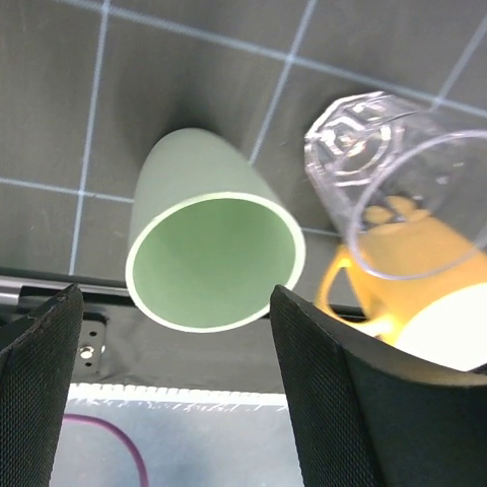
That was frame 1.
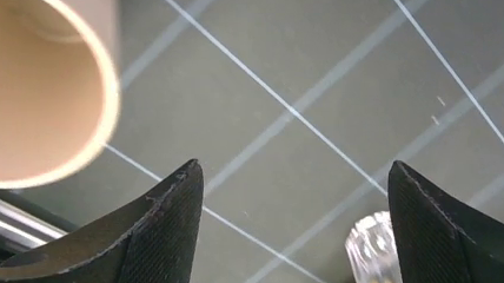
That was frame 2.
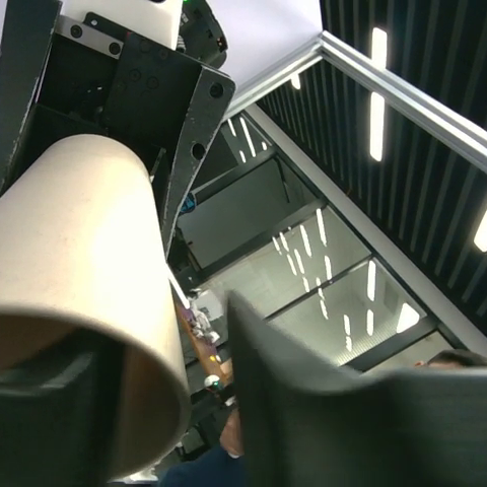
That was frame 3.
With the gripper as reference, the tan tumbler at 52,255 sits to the left.
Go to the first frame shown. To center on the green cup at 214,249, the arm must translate right.
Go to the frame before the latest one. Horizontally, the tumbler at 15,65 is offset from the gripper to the left.
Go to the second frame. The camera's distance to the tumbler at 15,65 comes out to two hundred thirty-five millimetres.
